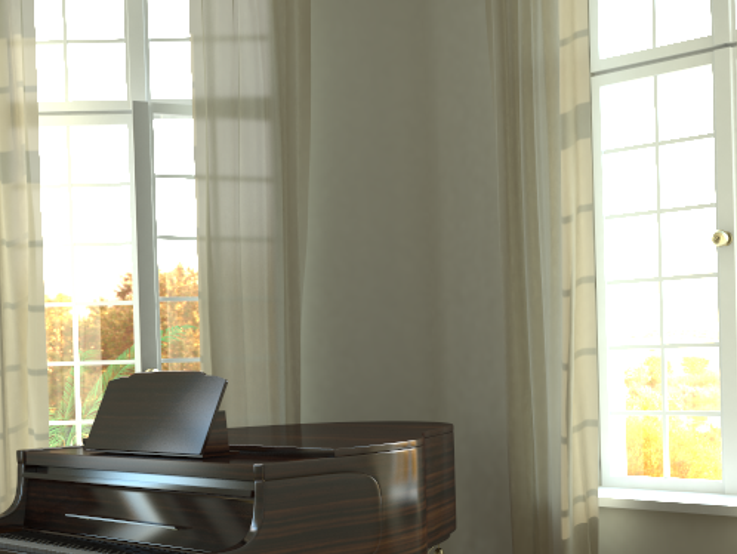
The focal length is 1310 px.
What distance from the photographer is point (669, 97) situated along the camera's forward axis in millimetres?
5592

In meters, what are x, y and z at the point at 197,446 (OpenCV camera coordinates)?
(-0.55, 0.55, 4.29)

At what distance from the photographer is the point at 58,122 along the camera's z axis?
661cm

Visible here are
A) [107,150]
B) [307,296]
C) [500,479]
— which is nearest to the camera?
[500,479]

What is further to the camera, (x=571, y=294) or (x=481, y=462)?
(x=481, y=462)

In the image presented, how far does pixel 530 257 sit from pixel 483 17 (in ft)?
3.89

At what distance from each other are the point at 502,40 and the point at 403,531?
2.29m

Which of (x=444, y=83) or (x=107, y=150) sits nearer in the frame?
(x=444, y=83)

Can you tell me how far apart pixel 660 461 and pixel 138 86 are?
3.11 m

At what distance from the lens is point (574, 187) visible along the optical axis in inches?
208

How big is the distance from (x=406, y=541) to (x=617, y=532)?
53.6 inches

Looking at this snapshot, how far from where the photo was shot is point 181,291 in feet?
20.8

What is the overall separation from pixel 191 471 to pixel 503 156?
6.93ft

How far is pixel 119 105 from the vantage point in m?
6.61

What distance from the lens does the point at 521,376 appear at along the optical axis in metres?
5.51

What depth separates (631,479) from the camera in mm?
5656

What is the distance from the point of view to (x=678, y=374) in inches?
217

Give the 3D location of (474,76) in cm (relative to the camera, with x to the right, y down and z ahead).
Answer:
(48, -90, 601)

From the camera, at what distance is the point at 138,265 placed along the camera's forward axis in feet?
20.4

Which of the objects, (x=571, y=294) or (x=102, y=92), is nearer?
(x=571, y=294)

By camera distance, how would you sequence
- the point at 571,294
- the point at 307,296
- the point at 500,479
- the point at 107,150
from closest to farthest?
1. the point at 571,294
2. the point at 500,479
3. the point at 307,296
4. the point at 107,150

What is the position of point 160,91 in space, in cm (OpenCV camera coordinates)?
(-101, -90, 662)

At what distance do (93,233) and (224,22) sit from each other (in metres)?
1.25
